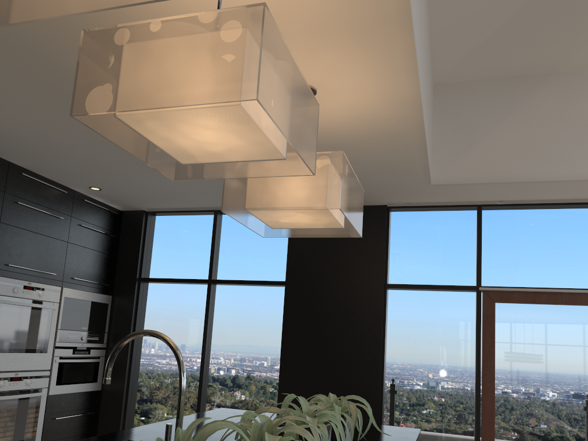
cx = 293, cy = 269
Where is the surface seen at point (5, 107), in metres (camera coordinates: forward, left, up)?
(2.96, 1.68, 0.94)

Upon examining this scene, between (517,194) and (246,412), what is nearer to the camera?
(246,412)

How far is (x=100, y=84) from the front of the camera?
4.44 ft

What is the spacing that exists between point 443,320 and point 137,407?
3.01m

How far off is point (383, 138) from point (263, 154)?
160 centimetres

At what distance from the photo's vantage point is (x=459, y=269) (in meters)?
4.26

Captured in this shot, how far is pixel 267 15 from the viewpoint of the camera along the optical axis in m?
1.26

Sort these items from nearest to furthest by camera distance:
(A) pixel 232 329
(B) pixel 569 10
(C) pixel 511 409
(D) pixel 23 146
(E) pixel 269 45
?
(E) pixel 269 45
(B) pixel 569 10
(D) pixel 23 146
(C) pixel 511 409
(A) pixel 232 329

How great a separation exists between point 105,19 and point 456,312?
3315mm

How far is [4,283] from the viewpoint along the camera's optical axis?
3861 millimetres

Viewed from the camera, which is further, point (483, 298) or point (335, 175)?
point (483, 298)

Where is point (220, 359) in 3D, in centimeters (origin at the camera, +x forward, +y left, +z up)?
(476, 69, -85)

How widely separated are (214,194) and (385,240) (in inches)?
60.8

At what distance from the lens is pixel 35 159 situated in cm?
384

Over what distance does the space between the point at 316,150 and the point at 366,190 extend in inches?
95.3

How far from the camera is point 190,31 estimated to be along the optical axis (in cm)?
130

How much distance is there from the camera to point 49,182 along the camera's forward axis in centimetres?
427

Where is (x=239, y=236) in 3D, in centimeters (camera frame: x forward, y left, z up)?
(491, 53, 32)

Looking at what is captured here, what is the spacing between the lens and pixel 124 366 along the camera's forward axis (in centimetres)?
494

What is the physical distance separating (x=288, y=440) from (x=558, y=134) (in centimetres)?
333

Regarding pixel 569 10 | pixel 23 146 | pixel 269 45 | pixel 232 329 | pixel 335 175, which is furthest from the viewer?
pixel 232 329

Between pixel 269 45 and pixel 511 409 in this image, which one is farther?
pixel 511 409

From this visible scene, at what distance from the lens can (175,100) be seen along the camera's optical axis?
4.18ft
